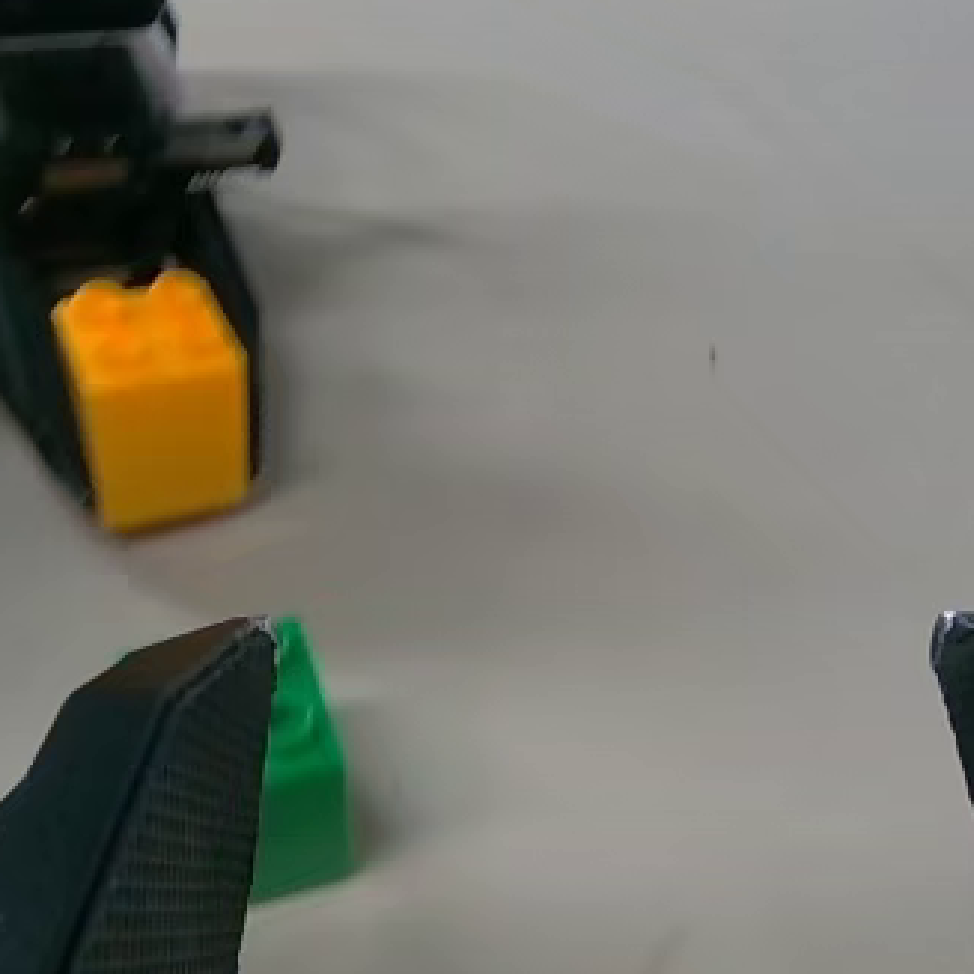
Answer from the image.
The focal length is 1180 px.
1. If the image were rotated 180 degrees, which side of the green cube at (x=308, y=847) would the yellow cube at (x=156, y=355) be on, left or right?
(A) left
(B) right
B
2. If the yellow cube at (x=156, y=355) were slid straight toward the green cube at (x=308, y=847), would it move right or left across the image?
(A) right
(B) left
A
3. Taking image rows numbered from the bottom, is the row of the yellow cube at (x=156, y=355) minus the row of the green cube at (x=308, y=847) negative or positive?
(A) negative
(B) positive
B
